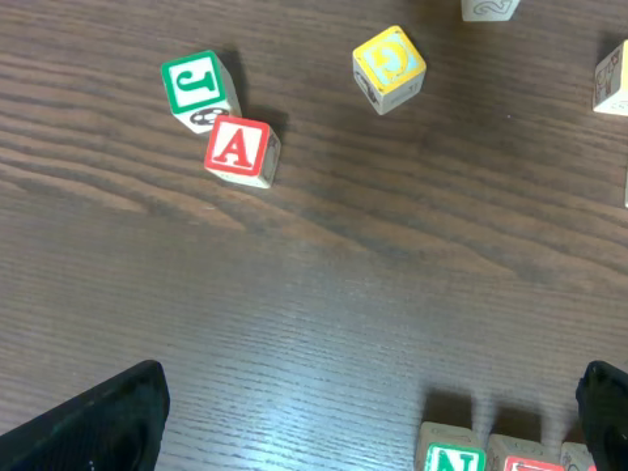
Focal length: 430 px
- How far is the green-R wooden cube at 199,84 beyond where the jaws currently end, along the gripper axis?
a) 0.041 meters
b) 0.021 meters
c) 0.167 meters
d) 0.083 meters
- c)
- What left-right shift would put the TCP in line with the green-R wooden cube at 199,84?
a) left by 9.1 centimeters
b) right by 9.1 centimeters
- a)
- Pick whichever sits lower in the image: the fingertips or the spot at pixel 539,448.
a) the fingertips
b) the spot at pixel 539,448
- b)
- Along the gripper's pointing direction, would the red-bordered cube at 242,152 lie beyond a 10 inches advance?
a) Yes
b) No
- b)
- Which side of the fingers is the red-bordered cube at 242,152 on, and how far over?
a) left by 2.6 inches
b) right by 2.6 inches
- a)
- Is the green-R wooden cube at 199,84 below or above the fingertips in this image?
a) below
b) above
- b)
